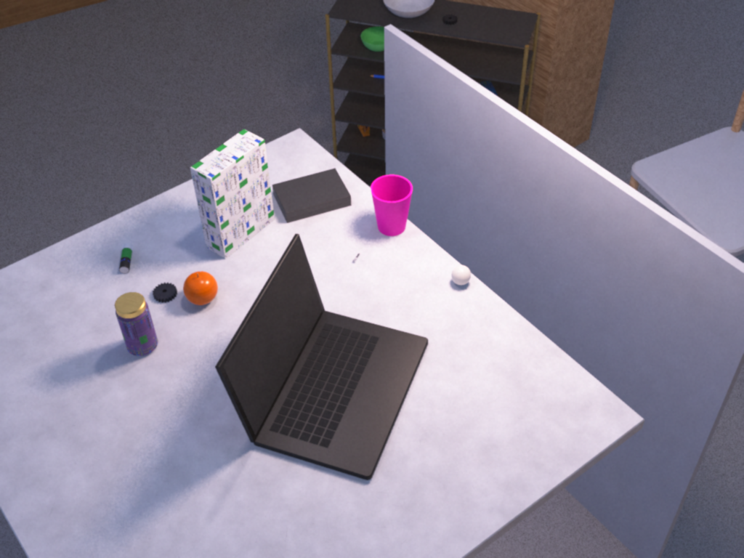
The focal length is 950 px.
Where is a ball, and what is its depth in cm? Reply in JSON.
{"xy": [461, 275], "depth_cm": 190.0}
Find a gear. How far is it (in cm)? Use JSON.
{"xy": [165, 292], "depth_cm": 191.6}
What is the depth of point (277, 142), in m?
2.256
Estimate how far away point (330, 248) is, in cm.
200.9
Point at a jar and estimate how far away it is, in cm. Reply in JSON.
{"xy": [136, 323], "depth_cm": 174.5}
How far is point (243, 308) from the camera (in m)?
1.896
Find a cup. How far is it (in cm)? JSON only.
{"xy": [391, 211], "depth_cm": 196.3}
